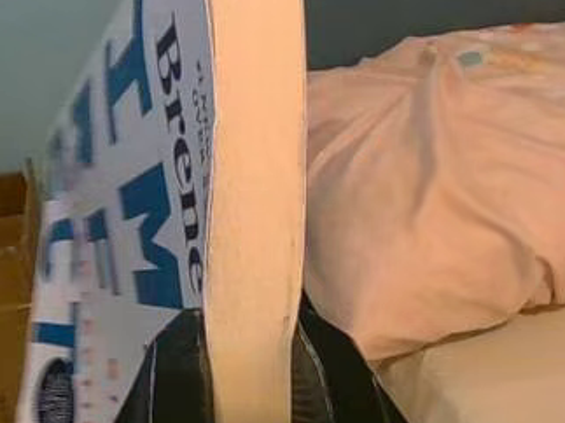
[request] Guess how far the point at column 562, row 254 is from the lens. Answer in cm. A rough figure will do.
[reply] It's about 60 cm away.
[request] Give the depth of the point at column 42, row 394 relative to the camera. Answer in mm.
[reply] Roughly 221 mm from the viewpoint.
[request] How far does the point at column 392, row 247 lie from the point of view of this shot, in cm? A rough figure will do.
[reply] I'd say 60 cm.
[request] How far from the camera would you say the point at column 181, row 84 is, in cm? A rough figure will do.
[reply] I'd say 12 cm.
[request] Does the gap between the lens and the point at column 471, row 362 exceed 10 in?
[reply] yes
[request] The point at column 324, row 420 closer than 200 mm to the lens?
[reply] yes
